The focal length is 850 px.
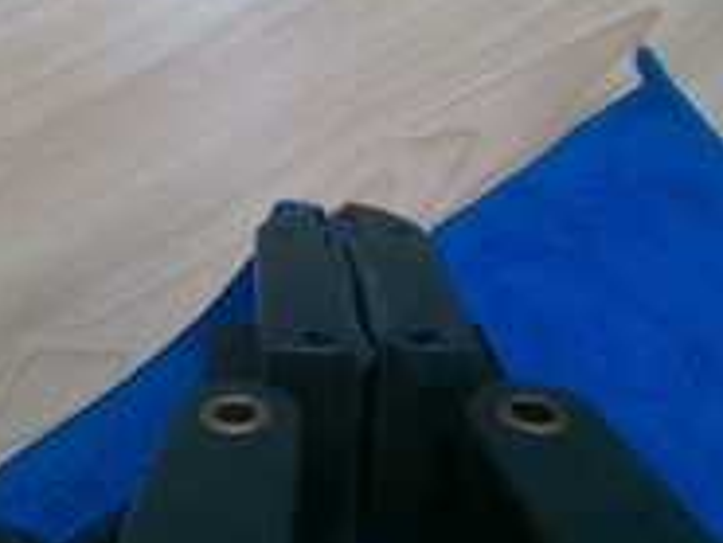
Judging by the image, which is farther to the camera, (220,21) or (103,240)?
(220,21)

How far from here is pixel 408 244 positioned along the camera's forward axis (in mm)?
110

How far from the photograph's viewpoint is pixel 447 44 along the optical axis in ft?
0.733

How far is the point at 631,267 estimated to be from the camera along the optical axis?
19.4cm

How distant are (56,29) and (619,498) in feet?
0.621

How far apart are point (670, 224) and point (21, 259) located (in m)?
0.143

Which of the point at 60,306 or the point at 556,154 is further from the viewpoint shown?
the point at 556,154

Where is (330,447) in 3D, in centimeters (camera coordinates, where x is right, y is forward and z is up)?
(-0.3, 8.3, -1.7)

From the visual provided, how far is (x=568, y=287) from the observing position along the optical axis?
0.622 ft

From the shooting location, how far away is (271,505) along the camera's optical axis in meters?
0.062

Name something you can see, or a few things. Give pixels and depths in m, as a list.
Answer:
- towel [685,291]: 0.193 m

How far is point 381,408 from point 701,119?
0.503 feet

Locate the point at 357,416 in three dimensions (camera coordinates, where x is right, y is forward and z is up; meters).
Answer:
(-0.001, 0.084, -0.014)

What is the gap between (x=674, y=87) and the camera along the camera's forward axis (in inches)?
8.18

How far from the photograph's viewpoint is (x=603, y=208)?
0.199 metres

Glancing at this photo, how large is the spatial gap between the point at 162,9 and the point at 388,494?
0.556 ft

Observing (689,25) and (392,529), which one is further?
(689,25)

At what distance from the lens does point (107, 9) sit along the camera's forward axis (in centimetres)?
21.4
